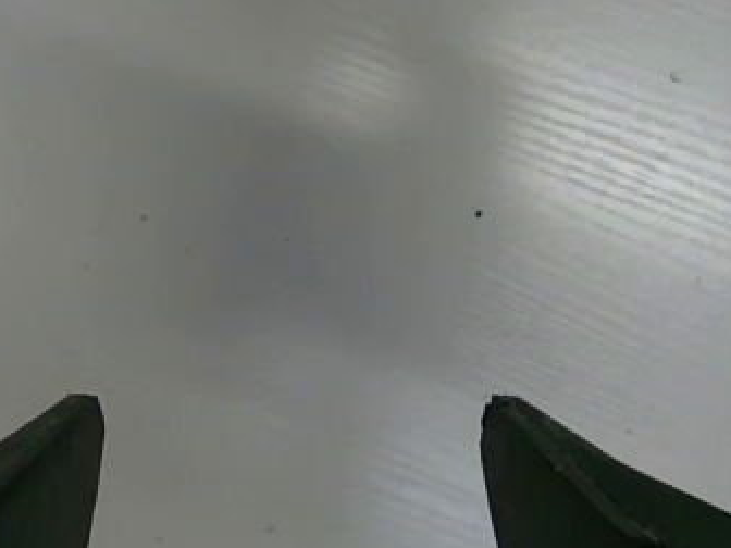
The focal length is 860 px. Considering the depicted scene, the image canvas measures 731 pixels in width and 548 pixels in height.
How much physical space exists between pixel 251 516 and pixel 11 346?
102 millimetres

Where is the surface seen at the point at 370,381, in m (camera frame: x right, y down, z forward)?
(0.001, 0.035, 0.282)

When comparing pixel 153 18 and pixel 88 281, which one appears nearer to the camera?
pixel 153 18

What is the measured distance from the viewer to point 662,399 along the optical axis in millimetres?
277

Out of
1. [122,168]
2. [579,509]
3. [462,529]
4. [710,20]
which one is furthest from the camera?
[462,529]

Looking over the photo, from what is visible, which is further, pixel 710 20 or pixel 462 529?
pixel 462 529

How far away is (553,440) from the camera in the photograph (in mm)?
118

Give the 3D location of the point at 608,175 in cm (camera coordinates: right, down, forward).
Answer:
(7.2, -2.9, 26.1)

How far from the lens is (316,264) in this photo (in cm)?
27.4

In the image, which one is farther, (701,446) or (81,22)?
(701,446)

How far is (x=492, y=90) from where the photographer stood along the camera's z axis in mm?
257

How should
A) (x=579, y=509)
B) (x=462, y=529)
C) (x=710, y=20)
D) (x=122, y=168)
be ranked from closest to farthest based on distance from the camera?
(x=579, y=509) → (x=710, y=20) → (x=122, y=168) → (x=462, y=529)

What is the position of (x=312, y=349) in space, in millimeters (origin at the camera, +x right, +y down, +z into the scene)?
(-18, 25, 281)

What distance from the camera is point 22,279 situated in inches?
11.11

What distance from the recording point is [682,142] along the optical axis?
0.844ft

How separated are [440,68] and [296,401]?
11.7cm

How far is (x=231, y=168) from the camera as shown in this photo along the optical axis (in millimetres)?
268

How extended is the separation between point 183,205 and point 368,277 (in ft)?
0.208

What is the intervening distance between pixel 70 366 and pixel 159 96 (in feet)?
0.322

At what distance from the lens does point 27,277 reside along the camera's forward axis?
282mm

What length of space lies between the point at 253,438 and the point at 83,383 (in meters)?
0.062

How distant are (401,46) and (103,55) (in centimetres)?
9.2

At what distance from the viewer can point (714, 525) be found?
90mm
